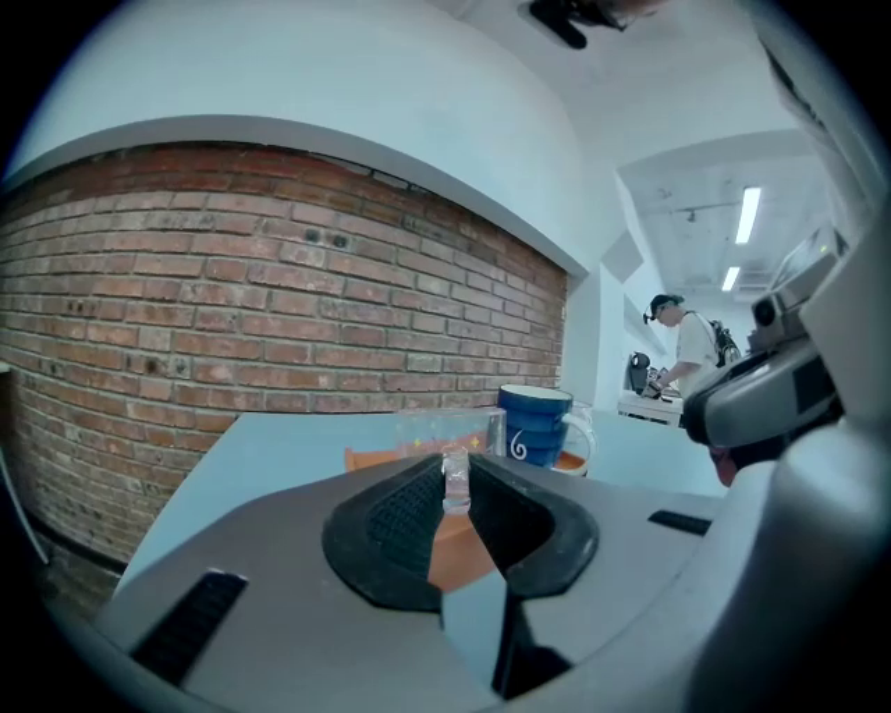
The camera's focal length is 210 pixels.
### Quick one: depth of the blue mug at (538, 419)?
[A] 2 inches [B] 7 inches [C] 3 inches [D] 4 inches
[B]

